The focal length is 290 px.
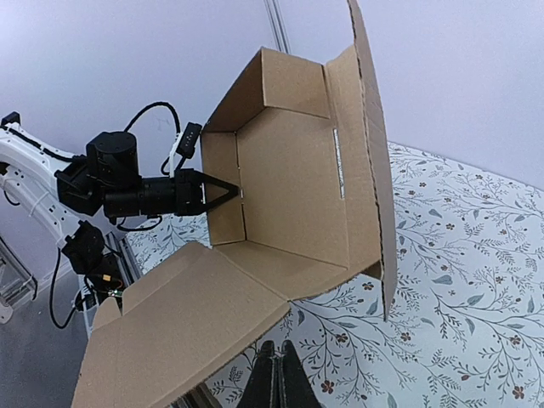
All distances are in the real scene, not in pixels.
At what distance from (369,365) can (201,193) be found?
1.092 ft

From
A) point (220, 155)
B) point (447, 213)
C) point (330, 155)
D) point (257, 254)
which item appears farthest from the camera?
point (447, 213)

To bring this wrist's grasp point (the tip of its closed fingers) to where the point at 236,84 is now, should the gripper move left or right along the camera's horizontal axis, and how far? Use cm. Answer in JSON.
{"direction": "left", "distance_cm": 3.8}

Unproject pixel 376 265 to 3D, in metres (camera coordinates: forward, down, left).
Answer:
(0.205, 0.047, -0.077)

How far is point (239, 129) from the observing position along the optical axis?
0.435 metres

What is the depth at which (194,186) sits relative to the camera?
402 mm

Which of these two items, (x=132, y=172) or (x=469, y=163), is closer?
(x=132, y=172)

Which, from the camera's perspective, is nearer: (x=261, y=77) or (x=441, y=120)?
(x=261, y=77)

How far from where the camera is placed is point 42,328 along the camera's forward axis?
48.1 centimetres

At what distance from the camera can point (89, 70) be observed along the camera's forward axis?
56.6 centimetres

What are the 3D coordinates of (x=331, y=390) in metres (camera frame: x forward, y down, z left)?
(0.061, 0.047, -0.014)

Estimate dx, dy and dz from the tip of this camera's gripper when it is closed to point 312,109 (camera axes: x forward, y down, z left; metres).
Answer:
(0.128, -0.127, -0.030)

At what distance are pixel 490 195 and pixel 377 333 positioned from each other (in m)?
0.391

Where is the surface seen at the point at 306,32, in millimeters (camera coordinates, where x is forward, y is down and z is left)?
(770, -513, -100)

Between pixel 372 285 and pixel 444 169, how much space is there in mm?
370

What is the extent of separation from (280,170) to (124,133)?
0.733 feet

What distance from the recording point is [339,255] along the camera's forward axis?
24.8 centimetres

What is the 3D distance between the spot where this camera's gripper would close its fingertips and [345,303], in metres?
0.345

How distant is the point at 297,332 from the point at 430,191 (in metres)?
0.400

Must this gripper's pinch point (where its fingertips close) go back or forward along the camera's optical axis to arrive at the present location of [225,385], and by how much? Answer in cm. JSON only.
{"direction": "back", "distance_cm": 2.9}

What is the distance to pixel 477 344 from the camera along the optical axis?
0.932 feet

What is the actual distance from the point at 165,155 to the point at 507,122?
0.862 metres

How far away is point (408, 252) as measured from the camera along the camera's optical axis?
17.66 inches

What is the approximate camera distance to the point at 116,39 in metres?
0.577

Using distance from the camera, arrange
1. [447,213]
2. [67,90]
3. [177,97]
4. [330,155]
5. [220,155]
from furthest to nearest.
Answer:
[177,97]
[67,90]
[447,213]
[220,155]
[330,155]

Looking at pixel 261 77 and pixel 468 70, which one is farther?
pixel 468 70

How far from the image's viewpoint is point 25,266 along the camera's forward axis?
1.940 ft
